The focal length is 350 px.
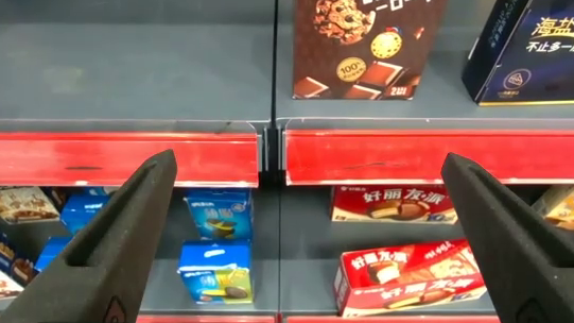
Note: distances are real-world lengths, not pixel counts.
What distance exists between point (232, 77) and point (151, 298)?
1.428ft

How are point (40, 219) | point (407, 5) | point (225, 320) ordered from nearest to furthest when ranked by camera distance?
point (407, 5) → point (225, 320) → point (40, 219)

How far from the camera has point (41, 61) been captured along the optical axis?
30.2 centimetres

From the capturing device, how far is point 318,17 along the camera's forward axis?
21.9 cm

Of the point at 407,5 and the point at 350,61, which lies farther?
the point at 350,61

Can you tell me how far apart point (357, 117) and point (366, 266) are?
0.31 m

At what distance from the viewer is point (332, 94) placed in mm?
263

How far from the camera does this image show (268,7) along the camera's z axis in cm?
36.0

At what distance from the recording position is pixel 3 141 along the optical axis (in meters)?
0.24

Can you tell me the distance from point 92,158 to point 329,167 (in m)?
0.17

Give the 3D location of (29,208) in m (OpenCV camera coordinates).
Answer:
(-0.460, 0.085, 0.612)

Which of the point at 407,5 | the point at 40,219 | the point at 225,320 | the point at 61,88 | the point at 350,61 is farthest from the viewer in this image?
the point at 40,219

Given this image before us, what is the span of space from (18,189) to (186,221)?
0.28m

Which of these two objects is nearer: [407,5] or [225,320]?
[407,5]

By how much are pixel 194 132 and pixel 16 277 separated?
49.2cm

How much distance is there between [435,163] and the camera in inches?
10.13

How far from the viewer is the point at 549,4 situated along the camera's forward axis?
8.29 inches

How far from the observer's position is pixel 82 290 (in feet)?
0.22

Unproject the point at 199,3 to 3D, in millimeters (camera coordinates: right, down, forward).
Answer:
(-91, -165, 367)

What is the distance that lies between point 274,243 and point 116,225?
56.8cm

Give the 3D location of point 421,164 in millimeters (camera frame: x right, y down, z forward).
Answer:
(100, 2, 258)

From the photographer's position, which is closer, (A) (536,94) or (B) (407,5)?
(B) (407,5)

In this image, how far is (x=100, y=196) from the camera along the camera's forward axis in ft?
1.79
